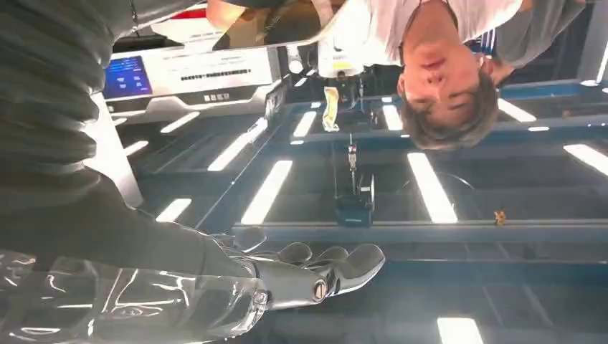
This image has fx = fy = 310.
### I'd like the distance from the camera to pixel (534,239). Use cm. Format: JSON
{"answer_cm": 233.3}

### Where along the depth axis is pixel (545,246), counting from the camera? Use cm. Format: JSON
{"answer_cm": 231.4}

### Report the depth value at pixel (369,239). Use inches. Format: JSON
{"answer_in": 96.9}

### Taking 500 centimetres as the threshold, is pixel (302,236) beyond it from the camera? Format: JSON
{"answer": false}

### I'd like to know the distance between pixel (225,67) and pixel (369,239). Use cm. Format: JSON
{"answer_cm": 458.0}

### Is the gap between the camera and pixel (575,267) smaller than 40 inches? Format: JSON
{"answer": false}

